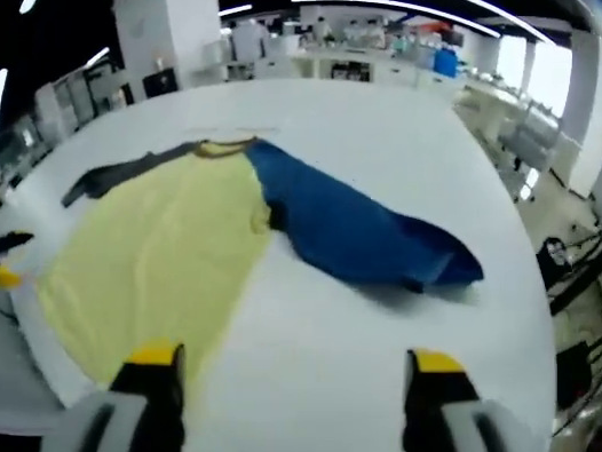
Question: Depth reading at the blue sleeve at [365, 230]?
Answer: 26.3 centimeters or so.

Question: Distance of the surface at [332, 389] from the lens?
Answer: Looks like 15.1 centimeters.

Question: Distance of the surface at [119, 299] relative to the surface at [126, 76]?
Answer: I get 349.3 centimeters.

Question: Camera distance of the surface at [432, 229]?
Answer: Depth: 23.7 centimeters.

